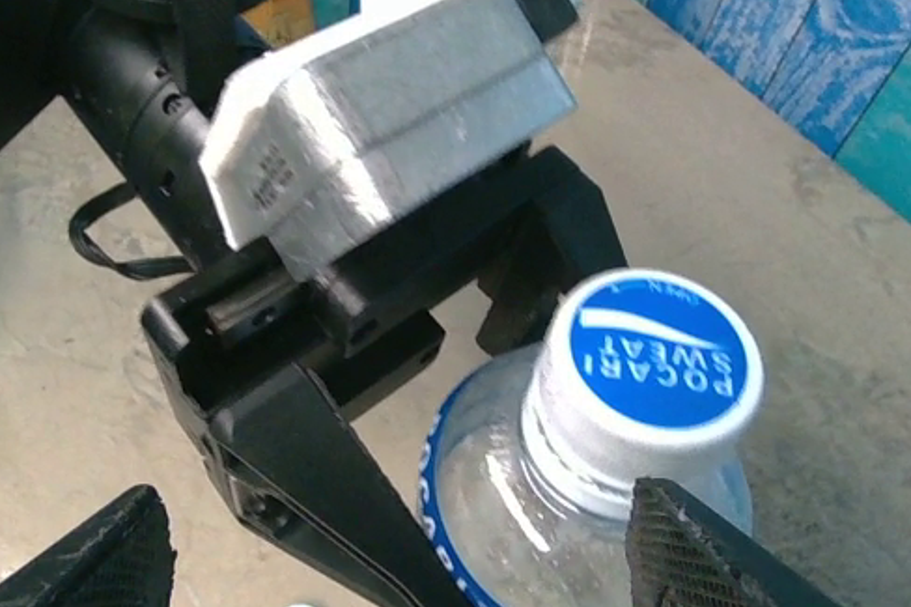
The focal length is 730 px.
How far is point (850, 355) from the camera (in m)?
0.504
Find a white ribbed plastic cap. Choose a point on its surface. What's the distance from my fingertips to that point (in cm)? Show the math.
Where the fingertips would meet: at (399, 519), depth ≈ 9.6 cm
White ribbed plastic cap: at (646, 385), depth ≈ 9.8 cm
Ahead = object depth - fingertip depth = 9.8 - 9.6 = 0.2 cm
Right of the fingertips ≈ 3.3 cm
Down from the fingertips ≈ -1.7 cm
Total distance = √(ahead² + right² + down²) = √(0.2² + 3.3² + (-1.7)²) = 3.7 cm
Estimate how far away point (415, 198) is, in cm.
9.4
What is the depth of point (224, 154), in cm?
12.0
